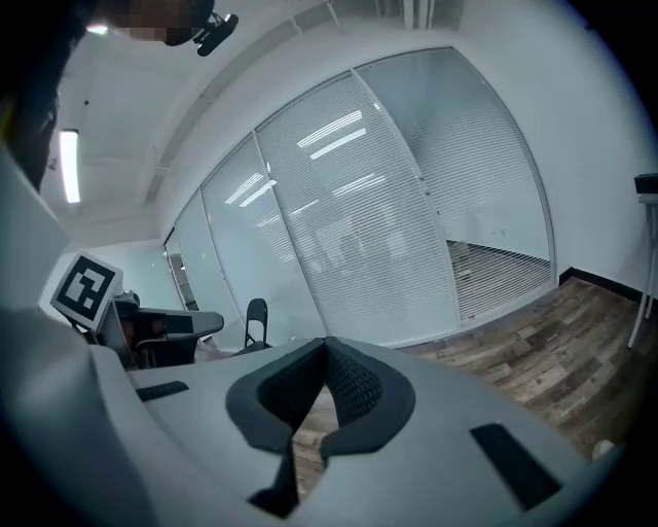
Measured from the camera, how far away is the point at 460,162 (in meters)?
0.800

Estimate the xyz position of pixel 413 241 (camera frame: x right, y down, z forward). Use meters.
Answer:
(0.618, -0.138, 1.028)

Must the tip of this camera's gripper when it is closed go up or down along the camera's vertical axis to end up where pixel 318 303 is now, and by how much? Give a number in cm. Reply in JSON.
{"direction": "down", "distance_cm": 33.5}

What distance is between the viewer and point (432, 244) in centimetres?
98.5

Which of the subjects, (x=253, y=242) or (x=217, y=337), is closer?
(x=253, y=242)

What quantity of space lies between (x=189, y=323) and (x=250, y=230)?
1.555 metres

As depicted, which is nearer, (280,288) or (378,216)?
(378,216)

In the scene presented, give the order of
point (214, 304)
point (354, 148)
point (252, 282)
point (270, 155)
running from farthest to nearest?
point (214, 304)
point (252, 282)
point (270, 155)
point (354, 148)

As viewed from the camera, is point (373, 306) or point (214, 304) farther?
point (214, 304)

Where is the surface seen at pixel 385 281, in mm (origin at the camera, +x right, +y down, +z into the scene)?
(442, 161, 1150)

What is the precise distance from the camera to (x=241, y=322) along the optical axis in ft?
5.981

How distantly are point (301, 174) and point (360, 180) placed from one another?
50.6 centimetres

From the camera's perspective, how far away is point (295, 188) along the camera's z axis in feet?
4.137

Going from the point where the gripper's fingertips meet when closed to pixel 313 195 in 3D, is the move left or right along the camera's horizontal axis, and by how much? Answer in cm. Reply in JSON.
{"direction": "left", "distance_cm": 11.4}

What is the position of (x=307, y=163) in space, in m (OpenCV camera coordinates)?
(-0.167, -0.824, 1.184)

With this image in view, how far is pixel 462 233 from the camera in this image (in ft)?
2.943

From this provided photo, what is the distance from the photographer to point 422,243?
1010 mm

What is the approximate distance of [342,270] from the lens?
1252 millimetres

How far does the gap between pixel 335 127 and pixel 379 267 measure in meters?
1.199

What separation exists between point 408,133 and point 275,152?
1166 mm

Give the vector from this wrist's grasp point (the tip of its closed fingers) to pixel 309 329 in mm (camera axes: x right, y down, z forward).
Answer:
(-169, 636, 1357)

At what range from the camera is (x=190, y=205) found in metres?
1.855

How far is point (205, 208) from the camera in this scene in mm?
1729

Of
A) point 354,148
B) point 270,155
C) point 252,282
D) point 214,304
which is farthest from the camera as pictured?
point 214,304

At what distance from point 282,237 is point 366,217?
0.758m

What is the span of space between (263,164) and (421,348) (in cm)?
217.0

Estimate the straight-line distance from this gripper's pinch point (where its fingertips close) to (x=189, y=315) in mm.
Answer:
153
